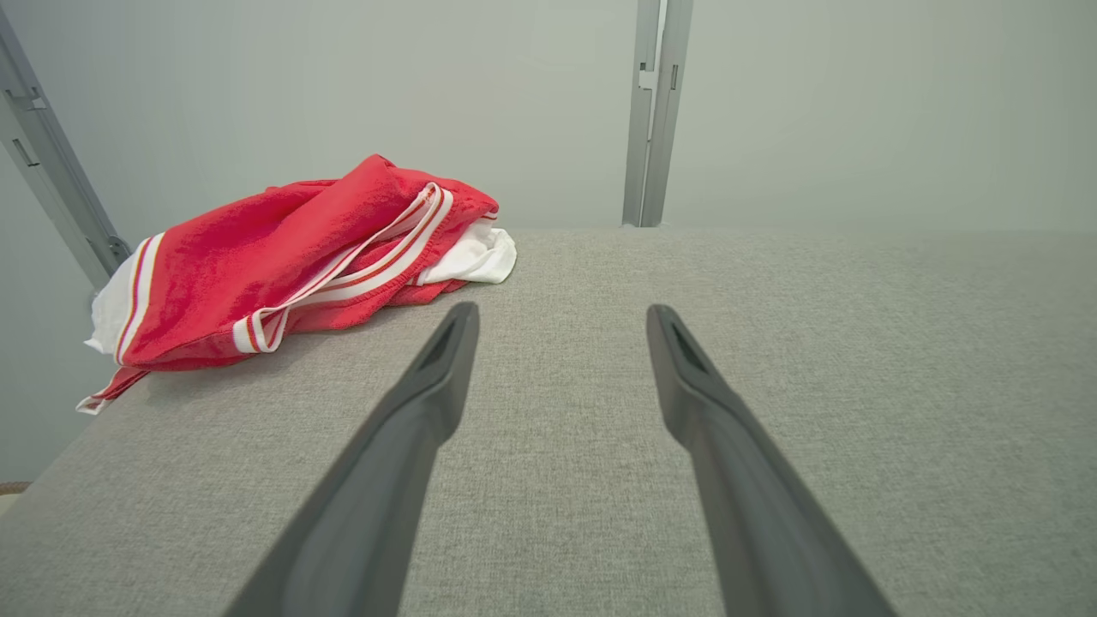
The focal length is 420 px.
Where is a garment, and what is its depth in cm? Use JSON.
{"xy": [326, 249], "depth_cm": 29.0}
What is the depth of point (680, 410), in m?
0.08
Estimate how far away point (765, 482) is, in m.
0.06
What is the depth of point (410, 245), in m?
0.32
